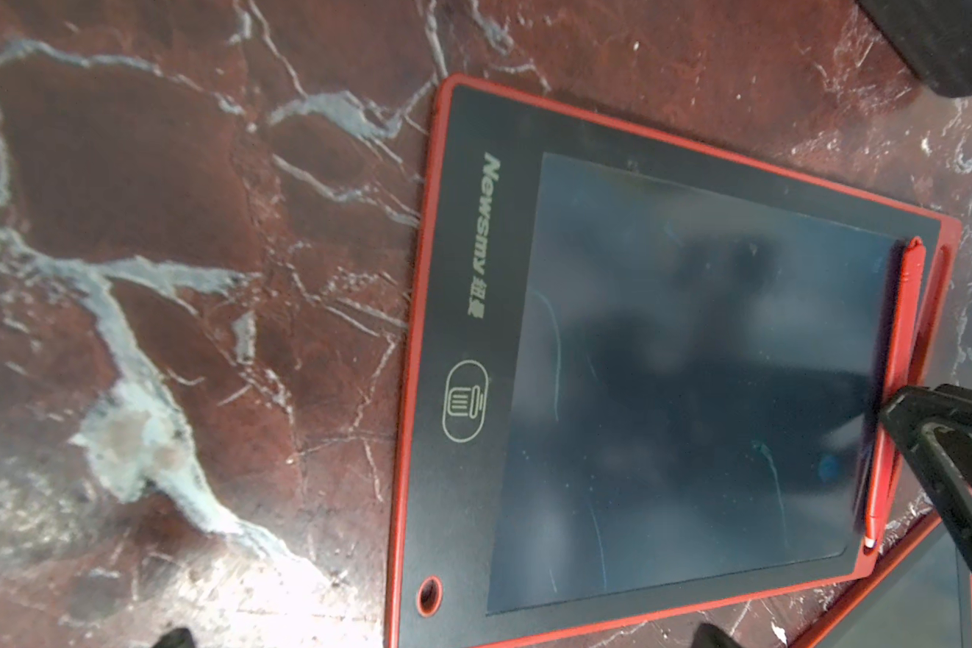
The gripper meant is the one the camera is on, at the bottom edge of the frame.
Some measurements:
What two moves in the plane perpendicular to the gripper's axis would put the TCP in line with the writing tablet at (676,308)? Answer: To line the gripper up with the writing tablet at (676,308) in its own frame, it should move 2.8 in right and 1.4 in up.
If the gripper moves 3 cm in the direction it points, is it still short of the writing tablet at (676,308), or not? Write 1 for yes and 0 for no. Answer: 1
